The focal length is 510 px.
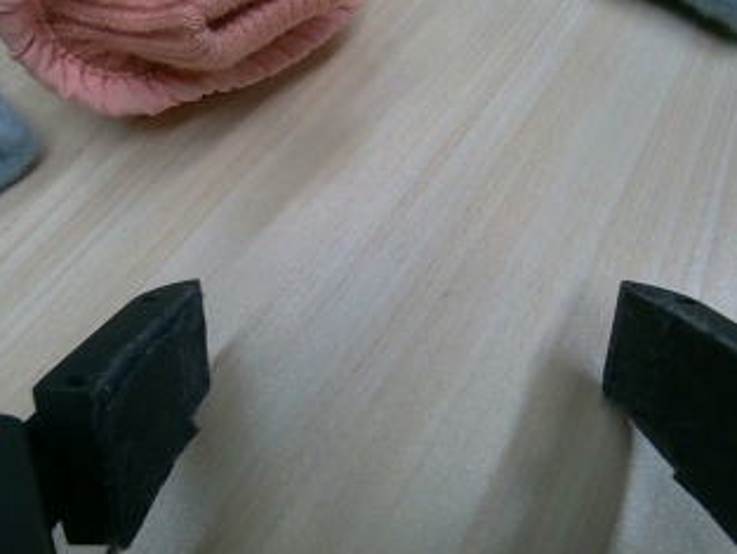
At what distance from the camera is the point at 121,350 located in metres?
0.065

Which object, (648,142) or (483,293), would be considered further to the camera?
(648,142)

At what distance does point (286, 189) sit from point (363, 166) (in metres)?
0.021

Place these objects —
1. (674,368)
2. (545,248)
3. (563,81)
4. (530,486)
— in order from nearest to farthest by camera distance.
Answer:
1. (674,368)
2. (530,486)
3. (545,248)
4. (563,81)

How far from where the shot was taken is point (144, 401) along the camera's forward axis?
6.7cm

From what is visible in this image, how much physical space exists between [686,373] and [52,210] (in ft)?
0.445

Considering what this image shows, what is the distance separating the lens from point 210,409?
10.2 cm

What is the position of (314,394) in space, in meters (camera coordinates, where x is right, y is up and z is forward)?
(-0.011, -0.024, 0.104)

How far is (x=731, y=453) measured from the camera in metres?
0.066

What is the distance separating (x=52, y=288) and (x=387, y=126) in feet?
0.298

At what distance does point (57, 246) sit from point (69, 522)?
0.257 ft

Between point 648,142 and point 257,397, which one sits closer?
point 257,397

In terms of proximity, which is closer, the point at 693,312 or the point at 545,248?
the point at 693,312

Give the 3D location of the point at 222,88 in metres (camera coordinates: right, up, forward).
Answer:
(-0.036, 0.046, 0.125)

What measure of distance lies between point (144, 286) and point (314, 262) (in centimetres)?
3.8

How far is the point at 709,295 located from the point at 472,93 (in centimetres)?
7.9

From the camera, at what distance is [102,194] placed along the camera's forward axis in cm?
12.6

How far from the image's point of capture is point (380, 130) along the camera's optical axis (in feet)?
0.449

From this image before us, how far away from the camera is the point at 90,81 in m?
0.113

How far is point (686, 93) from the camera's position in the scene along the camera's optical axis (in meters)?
0.145

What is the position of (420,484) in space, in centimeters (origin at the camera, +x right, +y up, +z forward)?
(1.0, -3.9, 9.6)

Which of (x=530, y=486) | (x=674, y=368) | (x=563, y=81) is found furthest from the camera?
(x=563, y=81)

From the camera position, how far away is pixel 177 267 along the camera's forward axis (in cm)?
11.7
